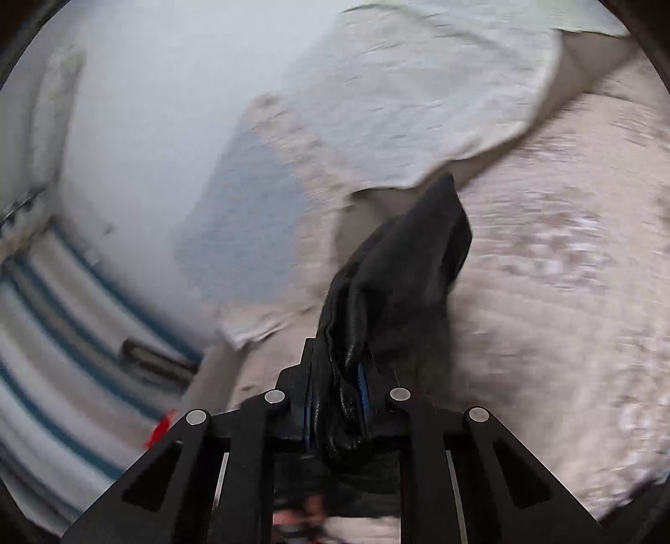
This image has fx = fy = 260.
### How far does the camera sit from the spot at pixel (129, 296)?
1274mm

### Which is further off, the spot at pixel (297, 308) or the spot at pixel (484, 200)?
the spot at pixel (297, 308)

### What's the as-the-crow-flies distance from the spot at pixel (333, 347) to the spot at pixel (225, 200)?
731mm

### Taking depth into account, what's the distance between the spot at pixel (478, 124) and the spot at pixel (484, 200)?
167mm

